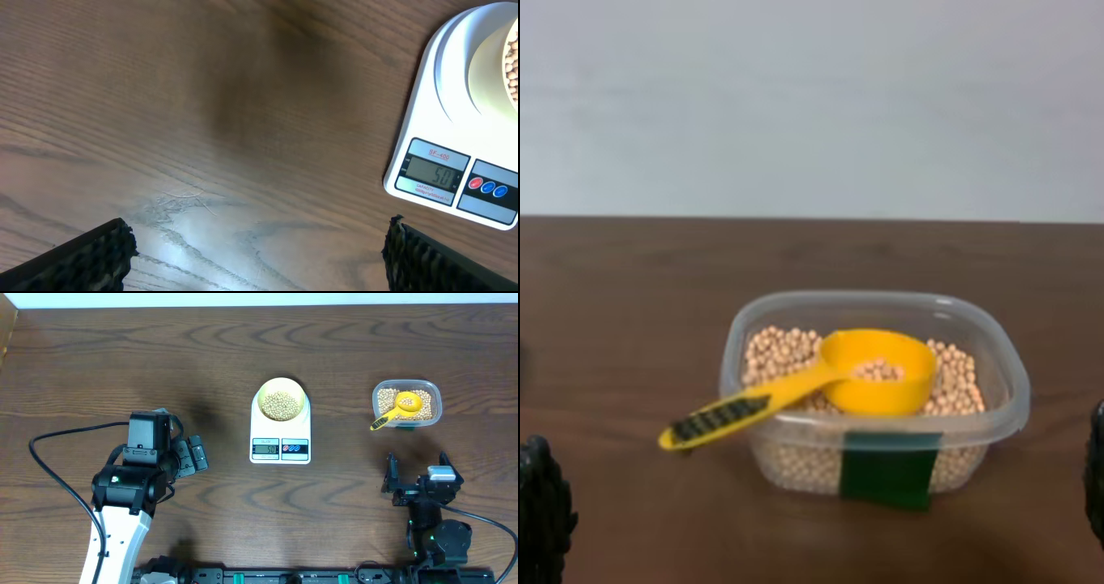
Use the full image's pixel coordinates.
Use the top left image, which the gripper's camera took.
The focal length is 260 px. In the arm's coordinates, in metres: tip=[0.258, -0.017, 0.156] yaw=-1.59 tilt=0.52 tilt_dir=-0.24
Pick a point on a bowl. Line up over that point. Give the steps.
Bowl: at (488, 56)
Going straight down, the gripper lands at: (238, 187)
Gap right in the picture ≈ 0.212 m
Gap up in the picture ≈ 0.120 m
Picture right, in the arm's axes = (cos(yaw), sin(yaw)) = (cos(-1.59), sin(-1.59)) = (-0.019, -1.000)
Picture up, in the arm's axes = (-sin(yaw), cos(yaw)) = (1.000, -0.019)
Move = gap right · picture right + gap up · picture up = 0.212 · (-0.019, -1.000) + 0.120 · (1.000, -0.019) = (0.116, -0.214) m
Target = tip + move = (0.258, -0.017) + (0.116, -0.214) = (0.374, -0.231) m
Length of the move = √(0.116² + (-0.214)²) = 0.243 m
Lined up to begin with (within 0.02 m)? 0.243 ≥ 0.02, so no
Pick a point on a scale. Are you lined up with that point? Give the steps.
Scale: at (441, 96)
Going straight down, the gripper lands at: (238, 187)
Gap right in the picture ≈ 0.194 m
Gap up in the picture ≈ 0.092 m
Picture right, in the arm's axes = (cos(yaw), sin(yaw)) = (cos(-1.59), sin(-1.59)) = (-0.019, -1.000)
Picture up, in the arm's axes = (-sin(yaw), cos(yaw)) = (1.000, -0.019)
Move = gap right · picture right + gap up · picture up = 0.194 · (-0.019, -1.000) + 0.092 · (1.000, -0.019) = (0.088, -0.196) m
Target = tip + move = (0.258, -0.017) + (0.088, -0.196) = (0.346, -0.213) m
Length of the move = √(0.088² + (-0.196)²) = 0.215 m
Lined up (within 0.02 m)? 0.215 ≥ 0.02, so no
